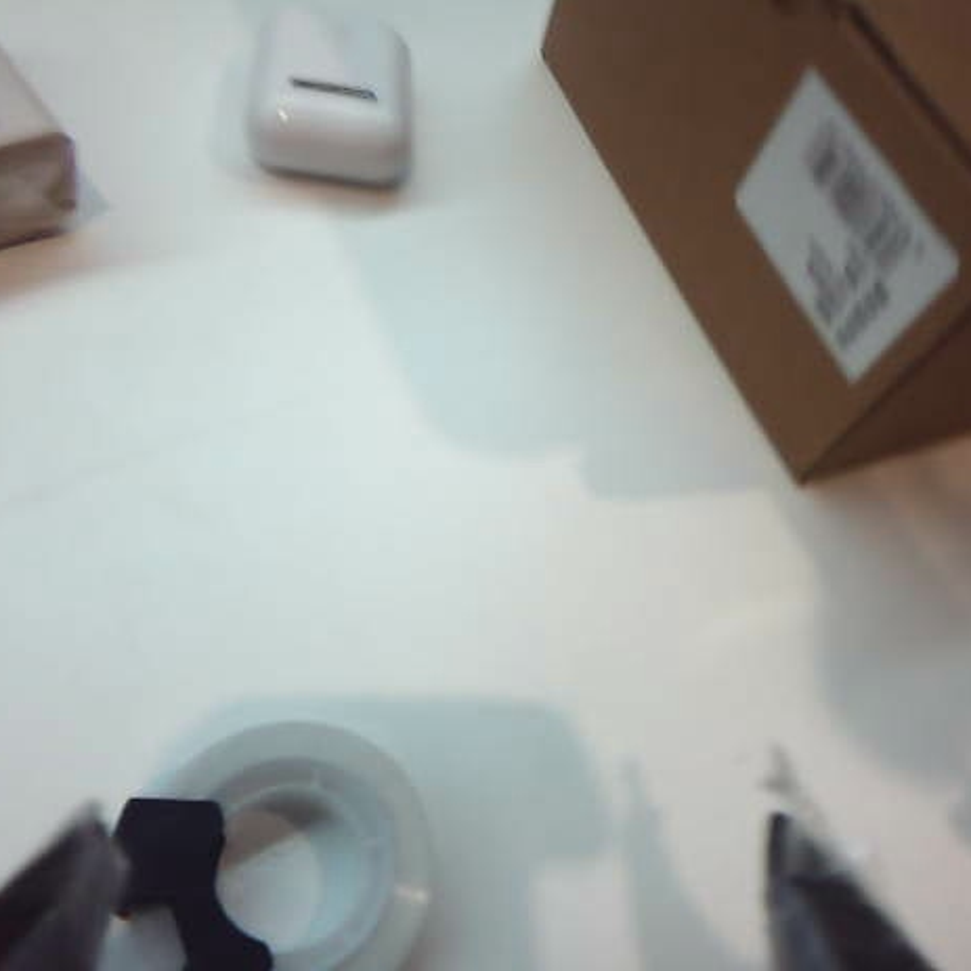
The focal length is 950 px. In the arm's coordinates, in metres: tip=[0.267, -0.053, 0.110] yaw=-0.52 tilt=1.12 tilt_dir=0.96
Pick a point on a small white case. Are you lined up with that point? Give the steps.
Small white case: at (328, 112)
Spot straight below the gripper: (377, 965)
Gap right in the image: about -0.035 m
Gap up in the image: about 0.183 m
Image right, in the arm's axes = (cos(yaw), sin(yaw)) = (cos(-0.52), sin(-0.52)) = (0.868, -0.497)
Image up, in the arm's axes = (-sin(yaw), cos(yaw)) = (0.497, 0.868)
Move = gap right * image right + gap up * image up = -0.035 * (0.868, -0.497) + 0.183 * (0.497, 0.868) = (0.061, 0.176) m
New position = tip + move = (0.267, -0.053) + (0.061, 0.176) = (0.328, 0.123) m
Distance to move = sqrt(0.061^2 + 0.176^2) = 0.186 m
Lined up (within 0.02 m)? 0.186 >= 0.02, so no
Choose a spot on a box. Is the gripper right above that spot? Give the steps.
Box: at (911, 210)
Spot straight below the gripper: (377, 965)
Gap right in the image: about 0.085 m
Gap up in the image: about 0.127 m
Image right, in the arm's axes = (cos(yaw), sin(yaw)) = (cos(-0.52), sin(-0.52)) = (0.868, -0.497)
Image up, in the arm's axes = (-sin(yaw), cos(yaw)) = (0.497, 0.868)
Move = gap right * image right + gap up * image up = 0.085 * (0.868, -0.497) + 0.127 * (0.497, 0.868) = (0.137, 0.068) m
New position = tip + move = (0.267, -0.053) + (0.137, 0.068) = (0.404, 0.015) m
Distance to move = sqrt(0.137^2 + 0.068^2) = 0.153 m
Lined up (within 0.02 m)? 0.153 >= 0.02, so no
